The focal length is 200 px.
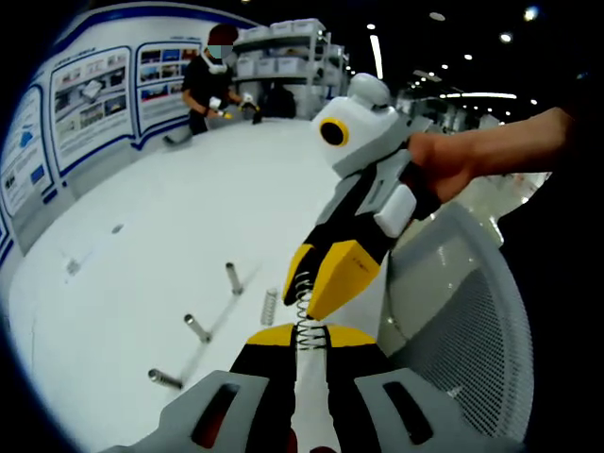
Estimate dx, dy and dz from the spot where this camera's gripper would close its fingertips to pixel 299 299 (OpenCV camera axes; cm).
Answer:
(-0.7, -1.4, 1.0)

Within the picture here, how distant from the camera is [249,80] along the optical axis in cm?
214.4

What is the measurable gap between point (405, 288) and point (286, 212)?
28.2cm

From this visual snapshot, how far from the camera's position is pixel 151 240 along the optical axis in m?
0.328

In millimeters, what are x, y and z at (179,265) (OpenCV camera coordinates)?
(-215, 59, 292)

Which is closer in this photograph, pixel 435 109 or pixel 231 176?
pixel 231 176

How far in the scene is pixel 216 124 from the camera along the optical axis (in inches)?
49.11

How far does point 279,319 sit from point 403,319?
0.179 metres

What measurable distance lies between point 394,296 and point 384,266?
58 mm

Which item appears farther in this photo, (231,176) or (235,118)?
(235,118)

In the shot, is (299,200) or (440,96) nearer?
(299,200)

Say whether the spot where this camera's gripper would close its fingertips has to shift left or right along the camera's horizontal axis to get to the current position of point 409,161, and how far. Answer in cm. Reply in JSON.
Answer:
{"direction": "right", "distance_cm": 7.4}

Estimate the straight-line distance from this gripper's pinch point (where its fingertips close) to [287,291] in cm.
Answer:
2.9

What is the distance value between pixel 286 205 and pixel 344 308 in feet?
0.896

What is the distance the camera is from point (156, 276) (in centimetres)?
26.6

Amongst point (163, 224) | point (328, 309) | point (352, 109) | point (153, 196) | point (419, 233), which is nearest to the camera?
point (328, 309)

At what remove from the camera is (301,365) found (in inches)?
7.71

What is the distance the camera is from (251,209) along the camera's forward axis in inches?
17.08

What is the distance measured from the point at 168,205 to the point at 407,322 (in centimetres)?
57.0

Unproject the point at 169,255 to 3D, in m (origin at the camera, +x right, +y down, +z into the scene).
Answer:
(-0.250, 0.044, 0.306)

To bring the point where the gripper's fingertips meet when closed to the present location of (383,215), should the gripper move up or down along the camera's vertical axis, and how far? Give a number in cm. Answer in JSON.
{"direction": "up", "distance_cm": 6.8}

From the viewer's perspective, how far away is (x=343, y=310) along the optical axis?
260mm

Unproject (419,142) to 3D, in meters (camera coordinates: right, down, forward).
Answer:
(0.104, -0.081, 0.148)

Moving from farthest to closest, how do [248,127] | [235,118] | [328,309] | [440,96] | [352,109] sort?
[440,96] → [235,118] → [248,127] → [352,109] → [328,309]

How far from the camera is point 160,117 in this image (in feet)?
5.074

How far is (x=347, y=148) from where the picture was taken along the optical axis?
156mm

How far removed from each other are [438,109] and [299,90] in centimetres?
495.1
